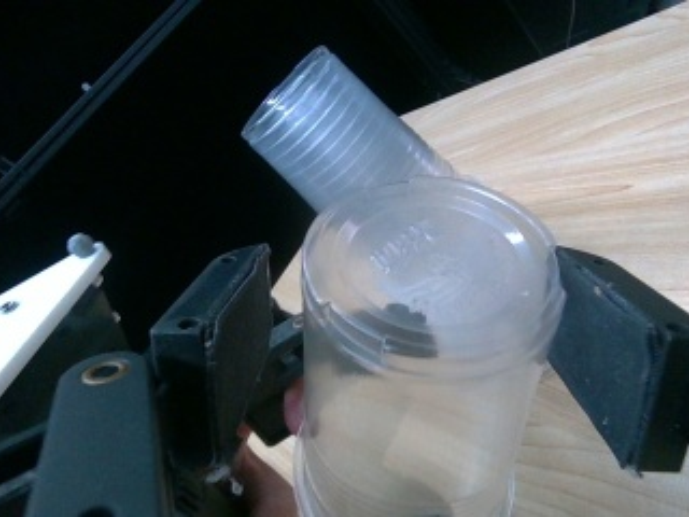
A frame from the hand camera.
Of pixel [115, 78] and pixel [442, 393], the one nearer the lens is pixel [442, 393].
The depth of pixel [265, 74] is 1234 millimetres.
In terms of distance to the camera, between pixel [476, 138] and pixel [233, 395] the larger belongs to pixel [476, 138].
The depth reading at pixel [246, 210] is 1325 millimetres.
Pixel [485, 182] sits 391 millimetres from the camera.
